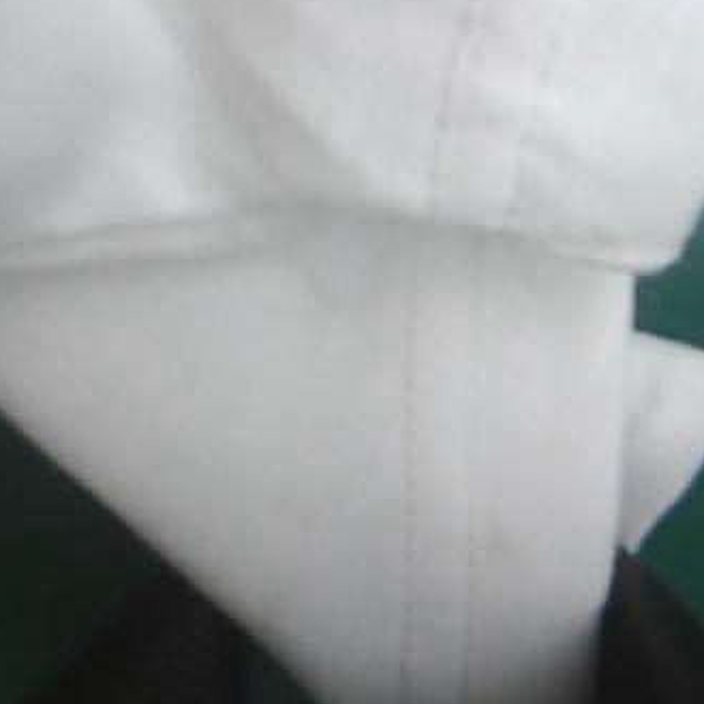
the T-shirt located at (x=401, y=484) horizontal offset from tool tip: left by 0.001 metres
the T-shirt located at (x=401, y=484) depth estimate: 0.098 metres
